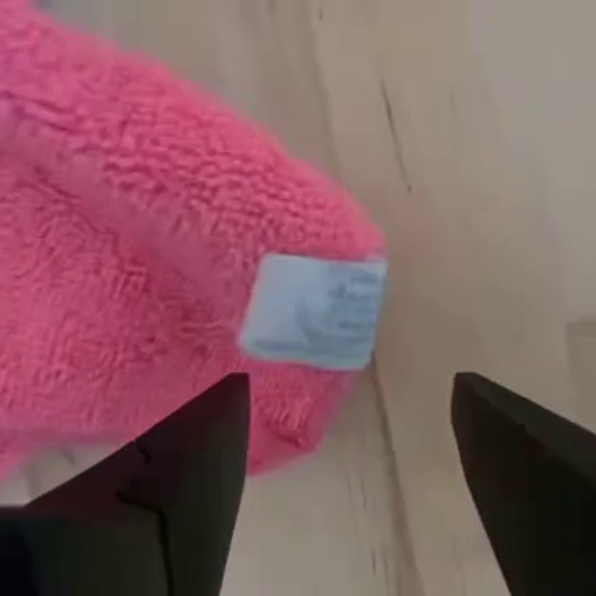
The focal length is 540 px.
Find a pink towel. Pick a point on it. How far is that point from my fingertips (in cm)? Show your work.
Where the fingertips would meet: at (364, 392), depth ~ 10.9 cm
Pink towel: at (32, 265), depth ~ 10.8 cm
Ahead = object depth - fingertip depth = 10.8 - 10.9 = -0.1 cm
Right of the fingertips ~ -6.7 cm
Down from the fingertips ~ -2.6 cm
Total distance = sqrt(ahead**2 + right**2 + down**2) = sqrt((-0.1)**2 + (-6.7)**2 + (-2.6)**2) = 7.2 cm
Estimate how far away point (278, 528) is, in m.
0.132
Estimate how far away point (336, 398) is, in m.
0.119
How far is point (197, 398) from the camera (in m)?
0.091
